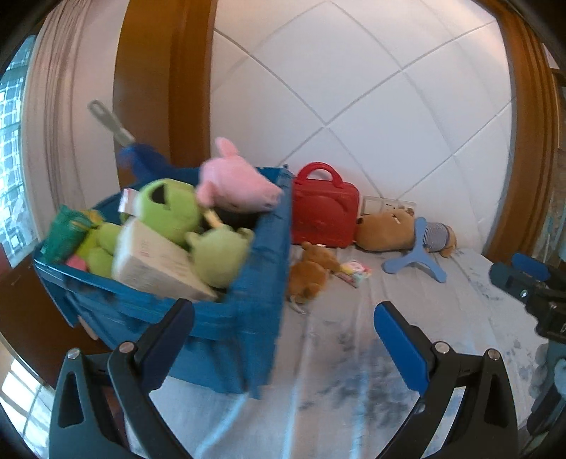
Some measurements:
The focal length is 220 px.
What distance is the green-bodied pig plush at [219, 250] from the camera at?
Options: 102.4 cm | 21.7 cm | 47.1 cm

21.7 cm

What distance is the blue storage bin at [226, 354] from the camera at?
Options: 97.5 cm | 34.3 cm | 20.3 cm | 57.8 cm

20.3 cm

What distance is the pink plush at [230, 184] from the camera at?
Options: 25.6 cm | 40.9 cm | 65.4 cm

25.6 cm

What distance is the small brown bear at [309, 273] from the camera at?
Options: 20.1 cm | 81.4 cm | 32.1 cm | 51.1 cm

51.1 cm

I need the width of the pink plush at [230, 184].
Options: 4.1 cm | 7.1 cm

7.1 cm

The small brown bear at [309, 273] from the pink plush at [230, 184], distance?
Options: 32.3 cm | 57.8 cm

32.3 cm

